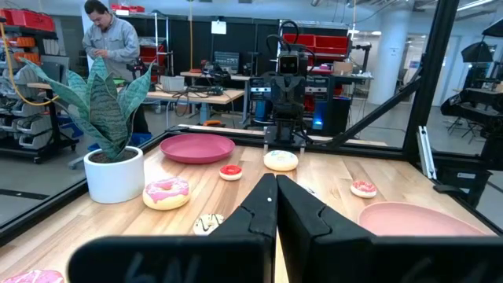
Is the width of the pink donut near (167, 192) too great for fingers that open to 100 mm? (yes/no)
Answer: No.
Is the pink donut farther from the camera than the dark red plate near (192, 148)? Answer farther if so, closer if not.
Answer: Closer.
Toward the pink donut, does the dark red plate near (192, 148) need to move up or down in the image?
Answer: Down.
